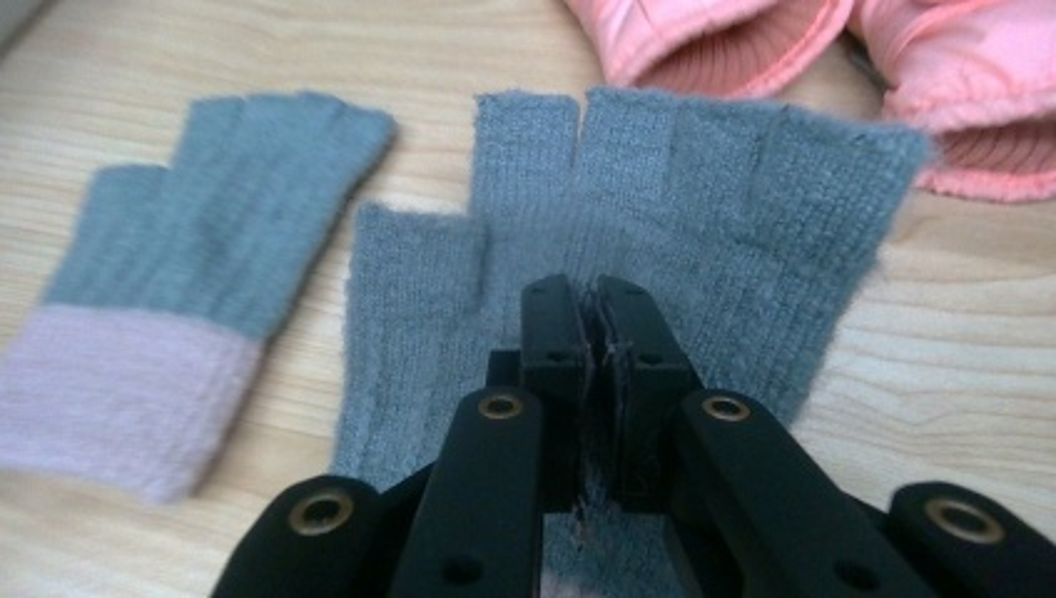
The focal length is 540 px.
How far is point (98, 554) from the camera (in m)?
0.15
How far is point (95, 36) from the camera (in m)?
0.27
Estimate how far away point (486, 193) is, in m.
0.12
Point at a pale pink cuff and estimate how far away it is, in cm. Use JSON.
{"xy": [123, 379], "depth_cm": 15.9}
